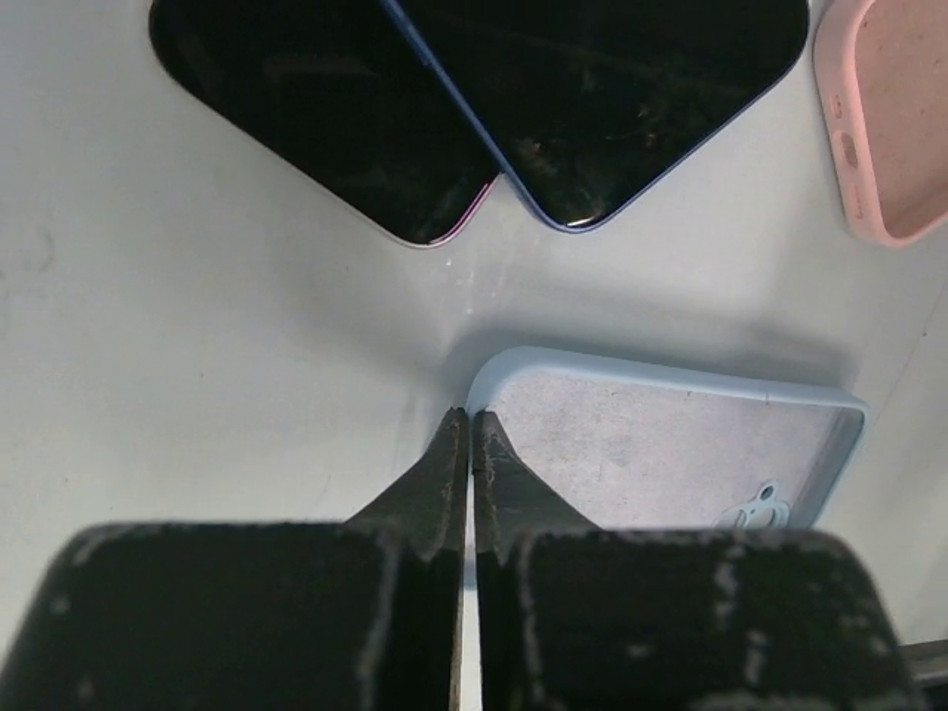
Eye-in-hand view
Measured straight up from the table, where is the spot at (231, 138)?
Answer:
0 cm.
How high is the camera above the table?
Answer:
13 cm.
